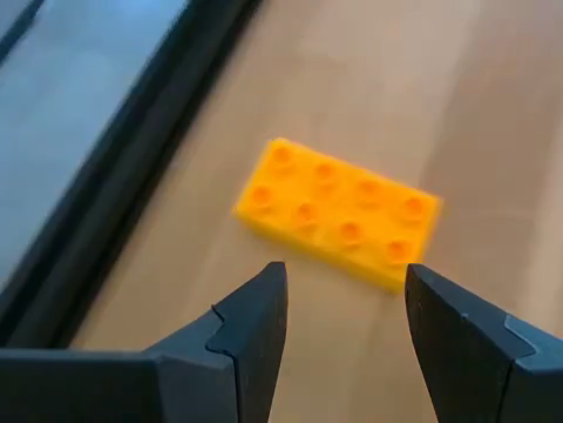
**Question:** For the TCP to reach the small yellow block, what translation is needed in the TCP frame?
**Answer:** Shift 0.8 centimetres to the left, 1.3 centimetres up and 3.3 centimetres forward.

